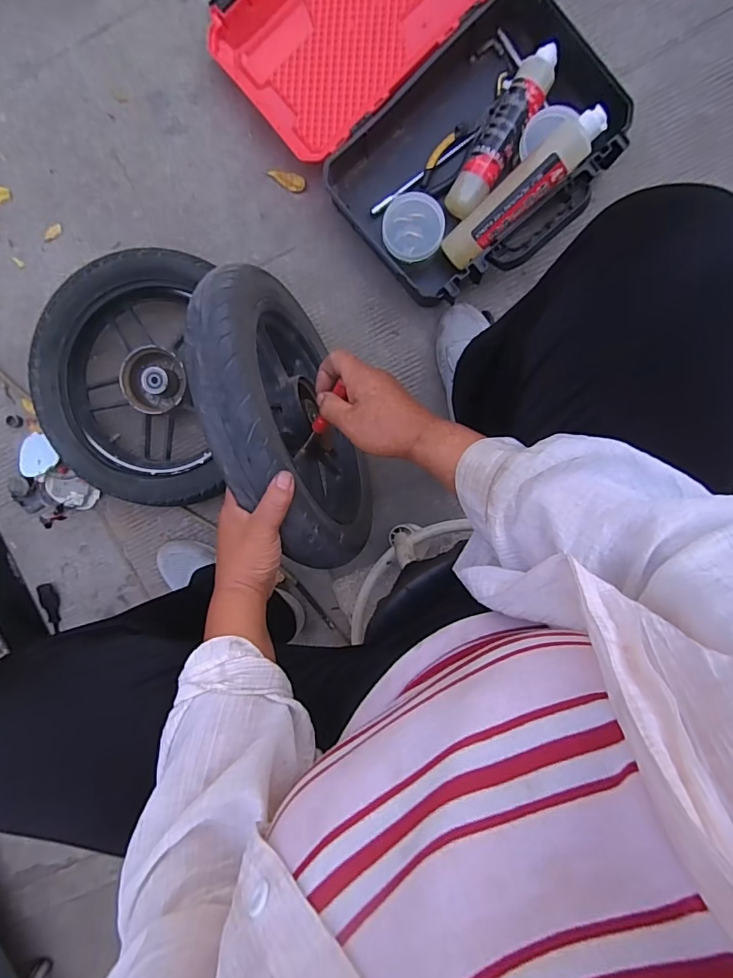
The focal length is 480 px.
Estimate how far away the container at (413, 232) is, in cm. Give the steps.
Edges: (413, 191), (413, 263)
Physical size ≈ 10.3 cm
Apparent size = 263 − 191 = 72 px
Depth = focal length × physical size ÷ apparent size = 480 × 10.3 ÷ 72 = 68.7 cm
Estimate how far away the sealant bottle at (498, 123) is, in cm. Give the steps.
Edges: (554, 42), (456, 218)
Physical size ≈ 28.0 cm
Apparent size = √((554 − 456)² + (218 − 42)²) = 201 px
Depth = focal length × physical size ÷ apparent size = 480 × 28.0 ÷ 201 = 66.9 cm
